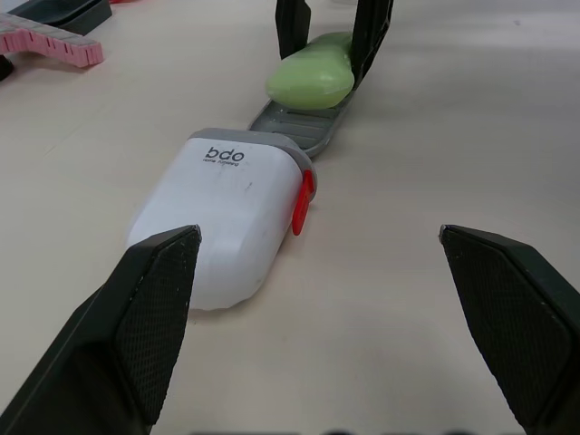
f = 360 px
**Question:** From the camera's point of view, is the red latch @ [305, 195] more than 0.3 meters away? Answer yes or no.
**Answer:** no

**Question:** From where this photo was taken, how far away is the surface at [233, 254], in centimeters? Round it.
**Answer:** around 14 centimeters

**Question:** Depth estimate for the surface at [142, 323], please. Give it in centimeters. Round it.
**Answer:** around 7 centimeters

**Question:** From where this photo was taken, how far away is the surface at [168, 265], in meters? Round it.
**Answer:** around 0.08 meters

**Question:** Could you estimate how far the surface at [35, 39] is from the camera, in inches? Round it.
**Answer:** around 14 inches

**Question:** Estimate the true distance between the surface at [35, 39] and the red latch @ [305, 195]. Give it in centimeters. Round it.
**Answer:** around 36 centimeters

